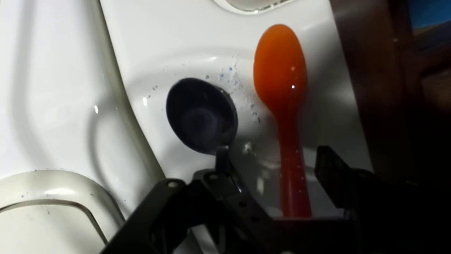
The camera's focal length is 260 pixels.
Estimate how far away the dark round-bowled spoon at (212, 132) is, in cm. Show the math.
True size ≈ 3.6 cm
Edges: (196, 151), (234, 106)
Apparent size = sqrt((234 - 196)^2 + (151 - 106)^2) = 59 px
Distance from the camera = focal length * true size / apparent size = 260 * 3.6 / 59 = 15.9 cm
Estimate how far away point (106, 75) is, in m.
0.164
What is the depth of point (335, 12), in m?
0.155
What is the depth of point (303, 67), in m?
0.154
